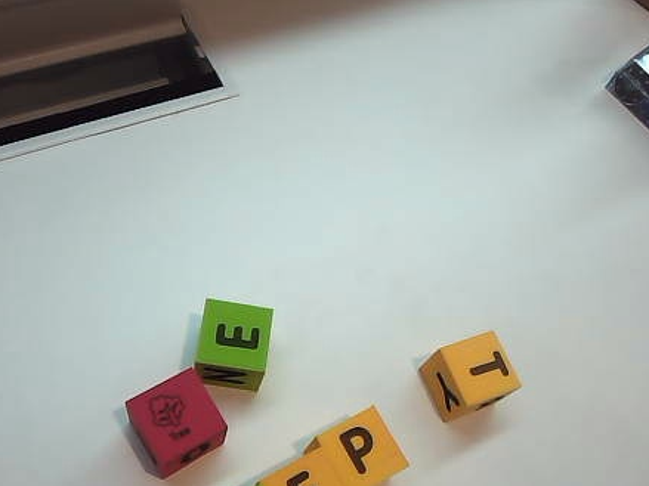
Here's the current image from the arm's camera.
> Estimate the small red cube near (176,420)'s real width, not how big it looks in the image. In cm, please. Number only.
5.8
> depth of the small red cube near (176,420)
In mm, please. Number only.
453
